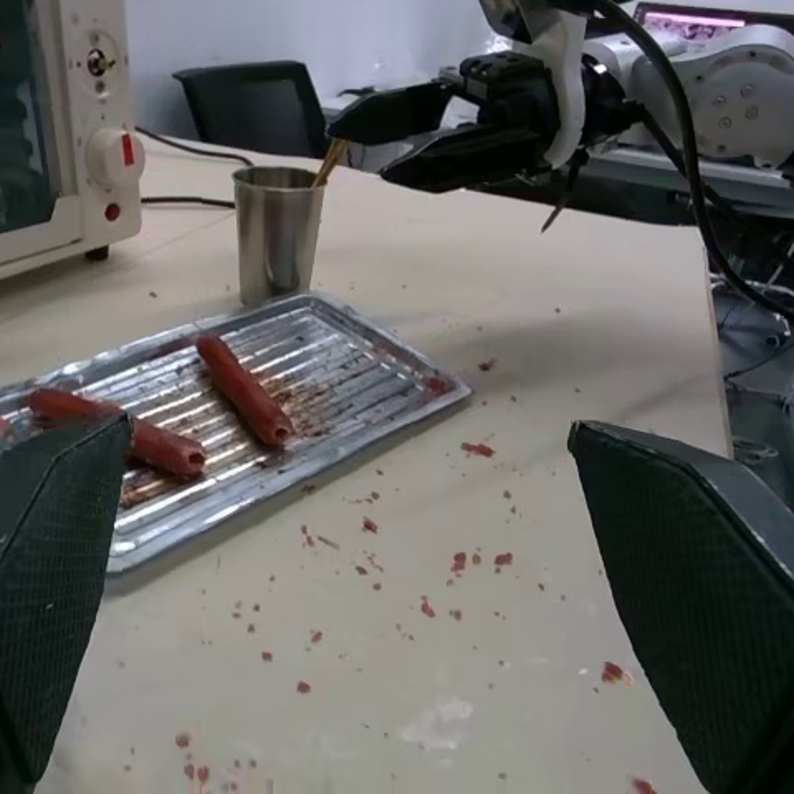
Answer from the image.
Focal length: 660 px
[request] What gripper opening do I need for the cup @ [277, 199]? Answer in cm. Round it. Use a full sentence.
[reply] Edge to edge, the cup @ [277, 199] spans 5 cm.
